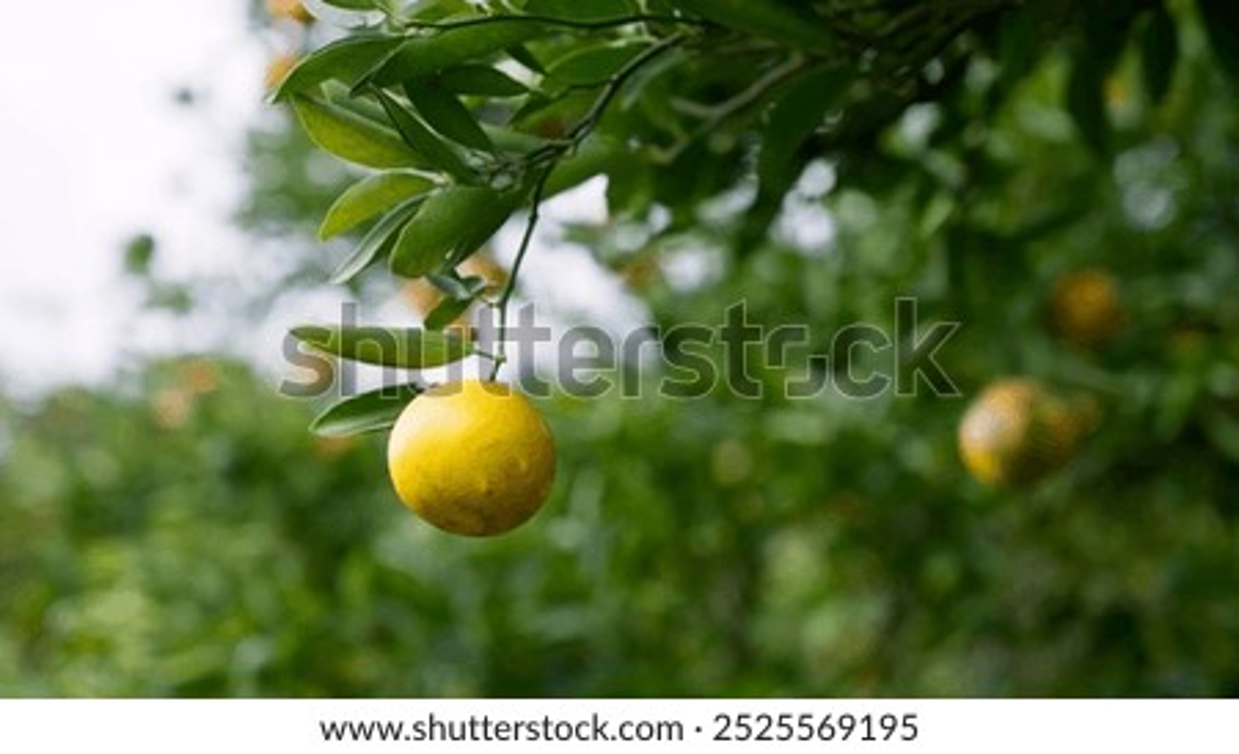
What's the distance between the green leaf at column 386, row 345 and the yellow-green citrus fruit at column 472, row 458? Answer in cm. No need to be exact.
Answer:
5 cm.
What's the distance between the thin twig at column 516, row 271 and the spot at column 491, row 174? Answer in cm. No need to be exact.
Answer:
4 cm.
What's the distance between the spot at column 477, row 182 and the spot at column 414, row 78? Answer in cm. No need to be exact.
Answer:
4 cm.
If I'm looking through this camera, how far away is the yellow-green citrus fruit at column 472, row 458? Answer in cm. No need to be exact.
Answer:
89 cm.
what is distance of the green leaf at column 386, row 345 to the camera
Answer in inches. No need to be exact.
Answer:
35 in.
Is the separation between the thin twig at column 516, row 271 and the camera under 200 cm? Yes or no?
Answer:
Yes.
